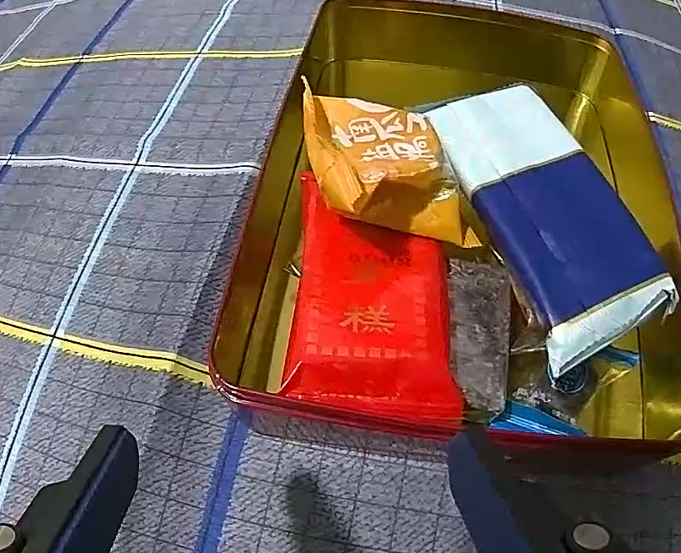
depth of the blue-and-white packet at 554,216
16.9 centimeters

Verify: the red packet at 367,316 has smaller depth from the camera than the spot at 281,224.
Yes

Which is the closer of the two, the spot at 379,465 or the spot at 181,284?
The spot at 379,465

